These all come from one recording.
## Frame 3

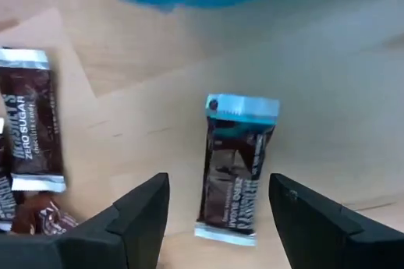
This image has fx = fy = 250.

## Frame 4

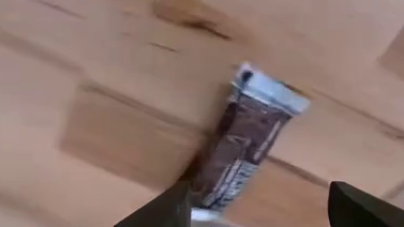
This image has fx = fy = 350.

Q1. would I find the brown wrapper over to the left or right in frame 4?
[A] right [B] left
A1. [A] right

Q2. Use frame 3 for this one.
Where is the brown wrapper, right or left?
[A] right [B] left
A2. [B] left

